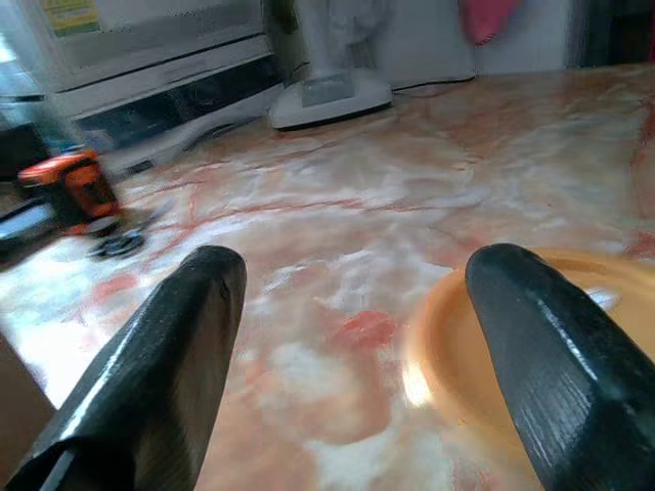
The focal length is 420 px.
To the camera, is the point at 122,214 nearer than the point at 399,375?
No

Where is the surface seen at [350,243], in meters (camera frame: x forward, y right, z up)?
(0.366, 0.018, 0.002)

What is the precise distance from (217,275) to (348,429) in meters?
0.155

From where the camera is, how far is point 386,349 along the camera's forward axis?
0.251m

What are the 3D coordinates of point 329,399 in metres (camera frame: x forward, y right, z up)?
(0.228, 0.000, -0.085)

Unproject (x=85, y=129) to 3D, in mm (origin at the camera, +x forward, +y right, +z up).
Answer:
(790, -473, 227)

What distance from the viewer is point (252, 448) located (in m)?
0.211

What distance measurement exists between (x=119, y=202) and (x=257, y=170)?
0.641 ft

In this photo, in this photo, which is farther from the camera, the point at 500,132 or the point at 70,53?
the point at 70,53

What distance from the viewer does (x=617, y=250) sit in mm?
282

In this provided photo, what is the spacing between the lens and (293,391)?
23.8 cm

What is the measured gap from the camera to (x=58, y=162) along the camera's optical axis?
0.511 m

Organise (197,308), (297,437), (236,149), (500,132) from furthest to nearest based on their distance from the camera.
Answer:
(236,149) > (500,132) > (297,437) > (197,308)

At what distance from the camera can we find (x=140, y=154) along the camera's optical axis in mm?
851

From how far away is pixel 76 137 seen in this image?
79.2 cm

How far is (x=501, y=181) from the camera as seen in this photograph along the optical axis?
0.408 m

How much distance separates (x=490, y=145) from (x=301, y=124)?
1.140 feet

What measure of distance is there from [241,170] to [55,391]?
394 millimetres

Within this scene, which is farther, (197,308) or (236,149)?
(236,149)

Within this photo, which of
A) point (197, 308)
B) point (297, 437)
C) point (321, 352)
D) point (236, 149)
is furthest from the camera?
point (236, 149)

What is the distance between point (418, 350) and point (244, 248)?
0.853 ft

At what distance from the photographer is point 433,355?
168 millimetres

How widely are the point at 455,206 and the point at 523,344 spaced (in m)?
0.326
